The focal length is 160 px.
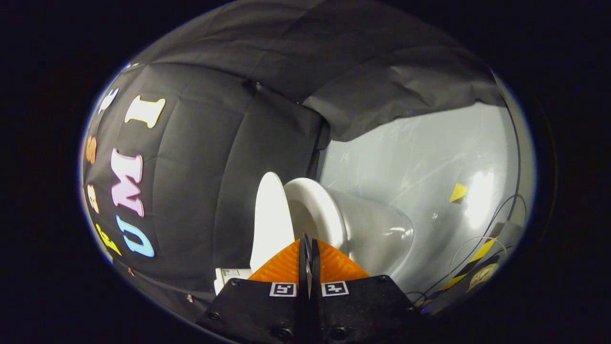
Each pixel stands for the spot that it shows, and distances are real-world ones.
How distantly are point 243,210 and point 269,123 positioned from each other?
510mm

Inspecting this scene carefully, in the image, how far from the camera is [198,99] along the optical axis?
0.49 m

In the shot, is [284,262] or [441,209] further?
[441,209]

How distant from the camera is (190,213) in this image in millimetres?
583

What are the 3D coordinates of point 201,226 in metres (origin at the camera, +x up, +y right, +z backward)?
(-0.277, -0.547, -0.619)

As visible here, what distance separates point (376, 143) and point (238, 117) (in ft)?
2.08

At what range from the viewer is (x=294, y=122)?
79.8 cm

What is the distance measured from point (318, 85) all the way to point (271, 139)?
40.3 centimetres

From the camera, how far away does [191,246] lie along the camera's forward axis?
0.60 m

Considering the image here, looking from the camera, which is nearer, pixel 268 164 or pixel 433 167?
pixel 433 167

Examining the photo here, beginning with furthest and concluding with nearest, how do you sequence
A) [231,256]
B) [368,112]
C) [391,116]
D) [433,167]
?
[231,256], [368,112], [391,116], [433,167]

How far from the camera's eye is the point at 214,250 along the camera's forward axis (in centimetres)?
66.4

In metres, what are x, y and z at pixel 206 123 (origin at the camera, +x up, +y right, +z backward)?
(0.283, -0.458, -0.546)

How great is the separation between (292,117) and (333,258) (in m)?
0.83

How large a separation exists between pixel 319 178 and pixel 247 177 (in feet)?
1.41

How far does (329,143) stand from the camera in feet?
3.05

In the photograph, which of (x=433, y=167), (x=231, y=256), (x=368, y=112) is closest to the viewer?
(x=433, y=167)

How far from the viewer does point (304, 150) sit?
85.5 centimetres

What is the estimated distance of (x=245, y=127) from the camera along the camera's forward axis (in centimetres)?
64.8

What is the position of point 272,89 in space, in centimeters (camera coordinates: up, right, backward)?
(55.4, -19.9, -70.7)

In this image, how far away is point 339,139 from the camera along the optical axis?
863mm

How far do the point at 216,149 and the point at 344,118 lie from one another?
650 millimetres

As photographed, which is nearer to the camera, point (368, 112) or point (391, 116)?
point (391, 116)
